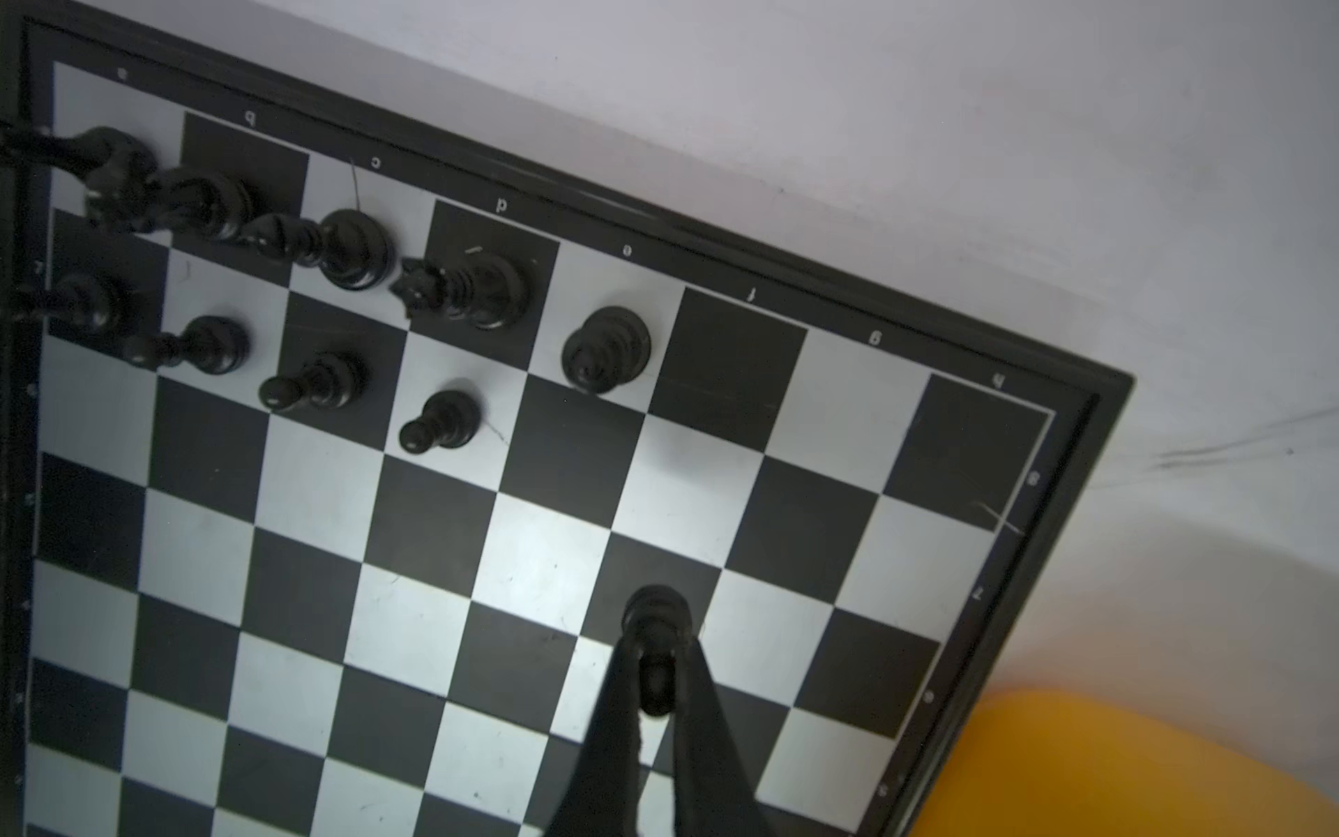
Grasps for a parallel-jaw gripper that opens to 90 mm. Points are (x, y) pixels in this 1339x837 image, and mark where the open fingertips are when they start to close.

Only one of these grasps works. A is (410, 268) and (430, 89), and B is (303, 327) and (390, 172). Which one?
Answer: B

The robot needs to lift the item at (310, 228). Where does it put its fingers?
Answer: [[342, 331], [356, 163]]

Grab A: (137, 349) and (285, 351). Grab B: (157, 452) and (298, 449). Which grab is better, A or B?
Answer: A

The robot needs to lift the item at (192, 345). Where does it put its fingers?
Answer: [[158, 329], [261, 345]]

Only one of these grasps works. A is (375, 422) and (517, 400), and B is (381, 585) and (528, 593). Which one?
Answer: A

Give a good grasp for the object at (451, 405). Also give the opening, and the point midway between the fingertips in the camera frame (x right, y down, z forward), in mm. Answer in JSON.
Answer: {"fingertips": [[391, 427], [504, 414]], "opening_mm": 33, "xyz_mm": [-58, 6, 132]}

